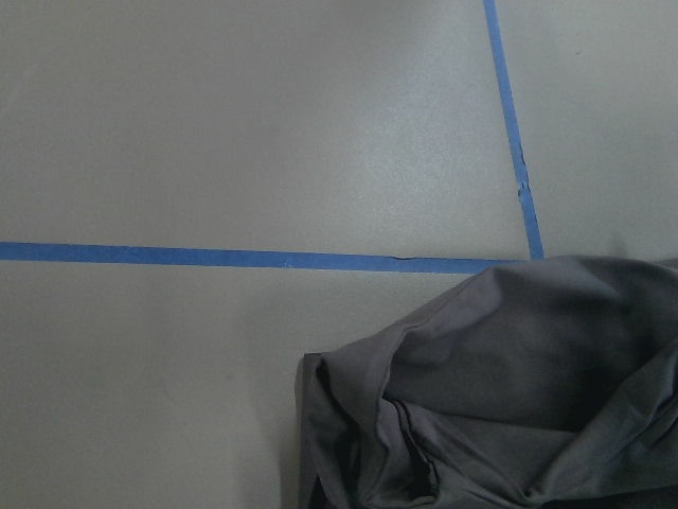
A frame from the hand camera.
The surface at (353, 94) or the surface at (88, 169), which one's closer? Tell me briefly.
The surface at (88, 169), I think.

Find the distance between the surface at (603, 373) and the camera. (in centimeters) Answer in a sentence.
The surface at (603, 373) sits about 30.5 cm away.

From the camera's point of view, is the surface at (295, 346) or the surface at (510, 87) farther away? Tell me briefly.
the surface at (510, 87)

From the camera, how far is the surface at (235, 249) (centimeters)? Tell me briefly.
Roughly 28.8 cm from the viewpoint.

How far is the surface at (242, 220) from where the picture was taken (centimeters)? Tell me briefly.
29.5 cm, roughly.

